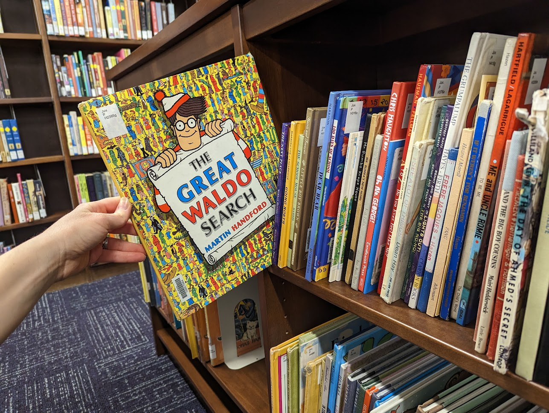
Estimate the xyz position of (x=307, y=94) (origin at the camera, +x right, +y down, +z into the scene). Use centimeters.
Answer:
(7, -24, 77)

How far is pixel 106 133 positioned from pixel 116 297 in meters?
2.00

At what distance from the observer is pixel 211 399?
4.18ft

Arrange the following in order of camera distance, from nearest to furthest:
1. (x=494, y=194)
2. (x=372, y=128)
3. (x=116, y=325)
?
1. (x=494, y=194)
2. (x=372, y=128)
3. (x=116, y=325)

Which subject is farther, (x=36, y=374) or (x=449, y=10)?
(x=36, y=374)

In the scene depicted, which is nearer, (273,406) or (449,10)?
(449,10)

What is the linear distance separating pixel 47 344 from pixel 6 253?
1491 millimetres

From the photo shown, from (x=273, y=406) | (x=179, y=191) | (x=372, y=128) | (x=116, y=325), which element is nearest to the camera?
(x=372, y=128)

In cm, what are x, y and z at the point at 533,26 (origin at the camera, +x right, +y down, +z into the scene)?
(44, -31, 63)

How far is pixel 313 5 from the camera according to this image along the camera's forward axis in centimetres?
54

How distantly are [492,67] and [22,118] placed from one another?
3043mm

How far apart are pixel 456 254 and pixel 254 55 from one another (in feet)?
1.63

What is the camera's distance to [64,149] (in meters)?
2.61

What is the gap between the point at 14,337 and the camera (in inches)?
77.5

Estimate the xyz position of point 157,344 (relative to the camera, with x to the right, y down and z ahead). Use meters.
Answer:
(-0.56, 0.65, 1.73)

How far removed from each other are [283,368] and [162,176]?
486mm

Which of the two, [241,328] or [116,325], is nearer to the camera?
[241,328]

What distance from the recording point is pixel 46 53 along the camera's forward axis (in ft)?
8.02

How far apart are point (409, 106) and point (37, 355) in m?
2.05

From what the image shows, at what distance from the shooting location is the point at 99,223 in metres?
0.74

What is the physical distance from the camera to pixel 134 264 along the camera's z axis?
116 inches

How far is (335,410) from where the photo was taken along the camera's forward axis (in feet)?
2.44

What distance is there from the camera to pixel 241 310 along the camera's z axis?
4.03 feet
